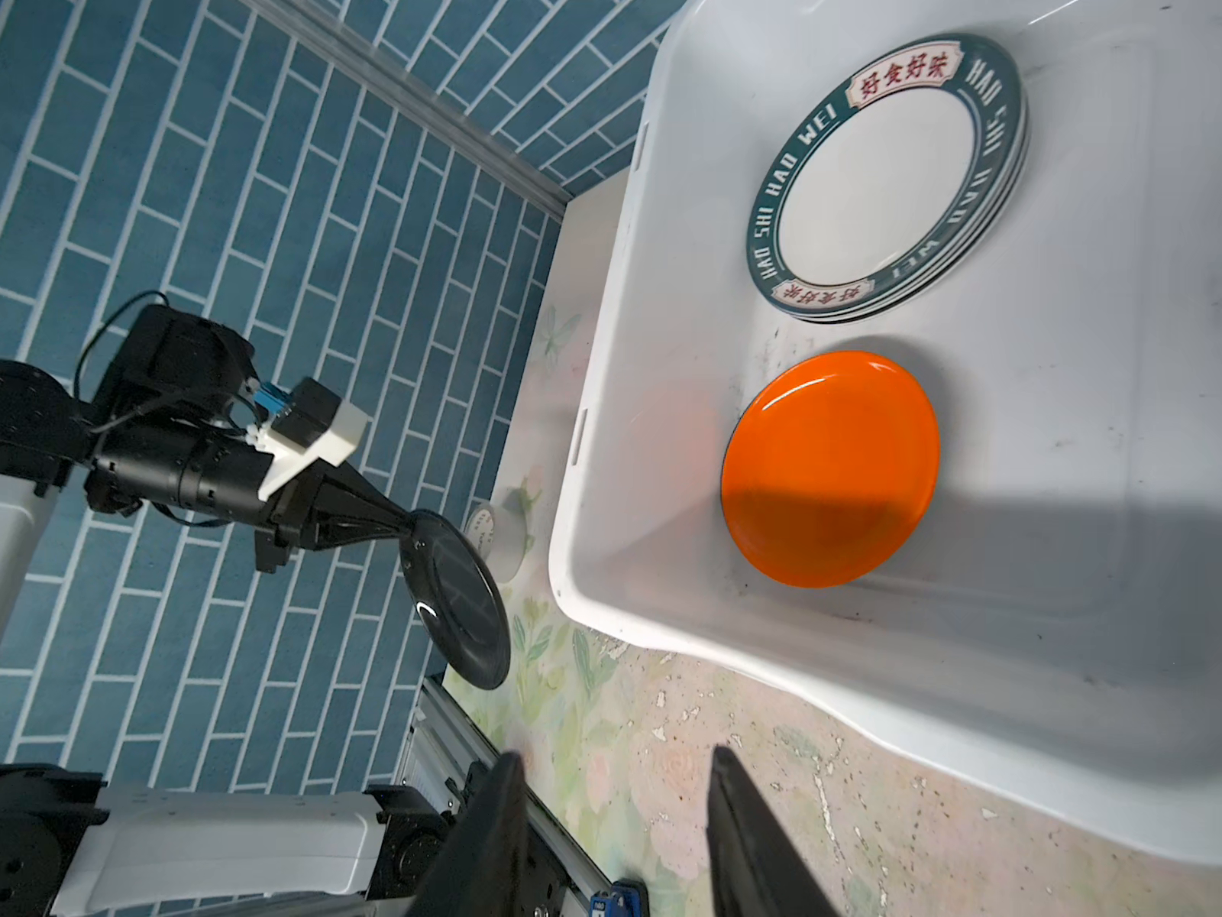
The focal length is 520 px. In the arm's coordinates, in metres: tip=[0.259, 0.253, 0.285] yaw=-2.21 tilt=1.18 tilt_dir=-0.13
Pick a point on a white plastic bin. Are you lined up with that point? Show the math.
White plastic bin: pixel (1080, 647)
Spot straight below the gripper: (1020, 763)
Error right in the image ~ 0.040 m
Error up in the image ~ 0.046 m
Image right, in the arm's axes = (cos(yaw), sin(yaw)) = (cos(-2.21), sin(-2.21)) = (-0.597, -0.803)
Image up, in the arm's axes = (-sin(yaw), cos(yaw)) = (0.803, -0.597)
Move = error right * image right + error up * image up = 0.040 * (-0.597, -0.803) + 0.046 * (0.803, -0.597) = (0.013, -0.060) m
Goal = tip + move = (0.259, 0.253) + (0.013, -0.060) = (0.272, 0.193) m
Length of the move = sqrt(0.013**2 + (-0.060)**2) = 0.061 m
Lined up (within 0.02 m)? 0.061 >= 0.02, so no
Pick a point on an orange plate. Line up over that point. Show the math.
Orange plate: pixel (831, 466)
Spot straight below the gripper: (1020, 763)
Error right in the image ~ -0.050 m
Error up in the image ~ 0.168 m
Image right, in the arm's axes = (cos(yaw), sin(yaw)) = (cos(-2.21), sin(-2.21)) = (-0.597, -0.803)
Image up, in the arm's axes = (-sin(yaw), cos(yaw)) = (0.803, -0.597)
Move = error right * image right + error up * image up = -0.050 * (-0.597, -0.803) + 0.168 * (0.803, -0.597) = (0.165, -0.060) m
Goal = tip + move = (0.259, 0.253) + (0.165, -0.060) = (0.424, 0.193) m
Length of the move = sqrt(0.165**2 + (-0.060)**2) = 0.176 m
Lined up before the move (within 0.02 m)? 0.176 >= 0.02, so no
